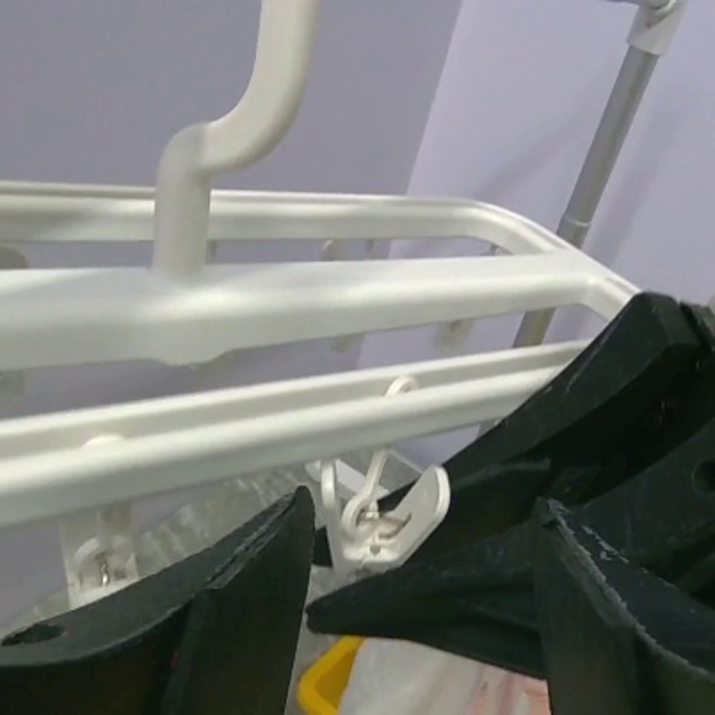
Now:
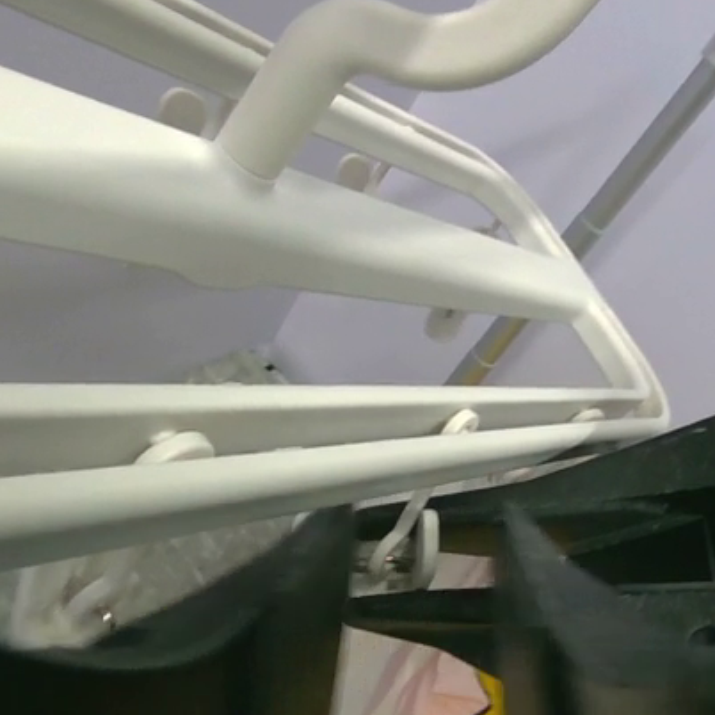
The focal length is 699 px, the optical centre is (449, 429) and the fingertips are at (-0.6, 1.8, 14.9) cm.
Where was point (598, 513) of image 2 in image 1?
[487, 481]
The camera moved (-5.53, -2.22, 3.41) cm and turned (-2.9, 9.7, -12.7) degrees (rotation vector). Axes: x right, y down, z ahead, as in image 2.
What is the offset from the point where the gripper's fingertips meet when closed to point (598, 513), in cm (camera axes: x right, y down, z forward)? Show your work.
Same point in image 1: (487, 481)
Lens distortion: small
Without the rotation = (487, 481) rotated by (2.9, -9.7, 12.7) degrees = (361, 440)
Parallax in x = 361 - 598 = -237 px
Pixels from centre = 361 - 449 = -88 px
Depth = (focal length * move right - pixels from centre * move ahead) / parallax = (699 * (-5.53) - (-88) * 3.41) / (-237) = (-3865.47 - (-300.08)) / (-237) = -3565.39 / (-237) = 15.0 cm
Right of the camera = (x - centre x) * depth / focal length = (598 - 449) * 15.0 / 699 = 3.2 cm
Down from the camera = (y - centre y) * depth / focal length = (513 - 429) * 15.0 / 699 = 1.8 cm
From the fingertips = (right, down, depth) - fingertips = (3.2, 1.8, 15.0) - (-0.6, 1.8, 14.9) = (3.8, 0.0, 0.1) cm
Between the fingers? maybe
